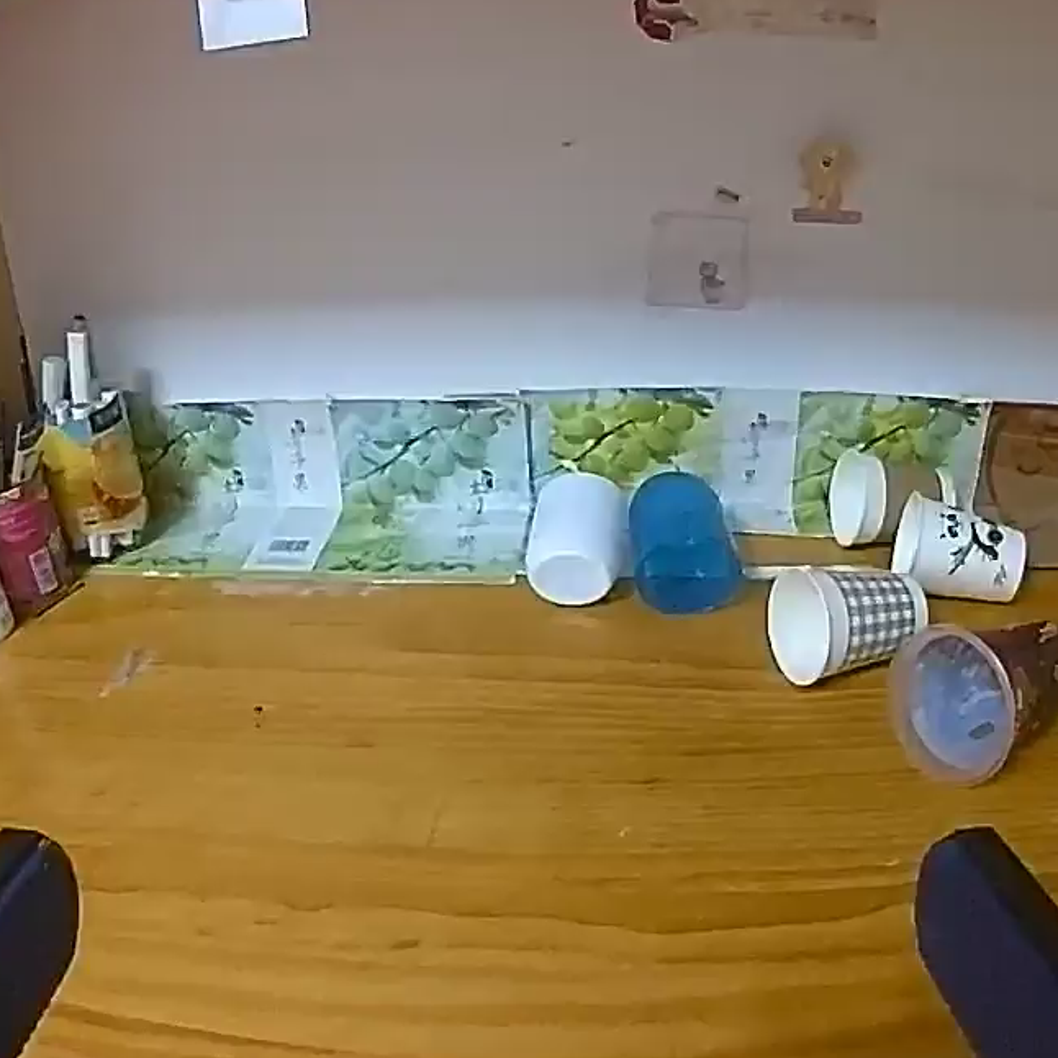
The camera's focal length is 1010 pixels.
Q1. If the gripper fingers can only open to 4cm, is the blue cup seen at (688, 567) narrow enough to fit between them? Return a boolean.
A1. False

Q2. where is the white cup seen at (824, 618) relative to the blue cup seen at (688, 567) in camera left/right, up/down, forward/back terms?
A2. Right 6.5cm, down 2.9cm and back 9.1cm.

